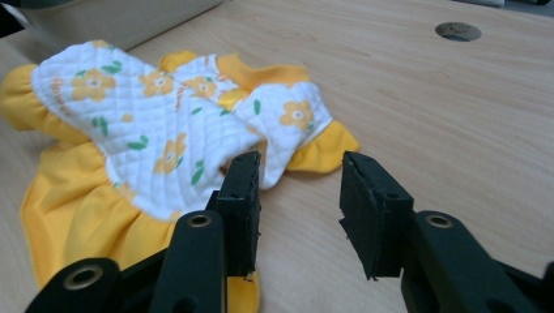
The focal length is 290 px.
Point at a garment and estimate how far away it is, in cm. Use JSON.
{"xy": [150, 125], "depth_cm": 20.4}
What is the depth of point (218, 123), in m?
0.182
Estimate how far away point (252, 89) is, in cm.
26.4
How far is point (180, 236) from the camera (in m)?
0.063
